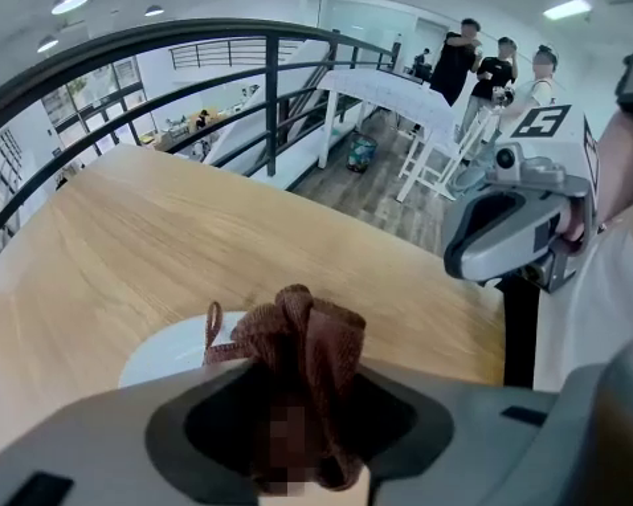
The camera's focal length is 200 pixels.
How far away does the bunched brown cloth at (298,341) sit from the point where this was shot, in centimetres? 8.2 centimetres
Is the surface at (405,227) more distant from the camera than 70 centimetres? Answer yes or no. yes
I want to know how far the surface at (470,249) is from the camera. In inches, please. 4.5 inches
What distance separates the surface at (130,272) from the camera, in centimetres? 16.5 centimetres
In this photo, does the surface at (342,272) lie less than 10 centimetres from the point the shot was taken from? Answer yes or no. no
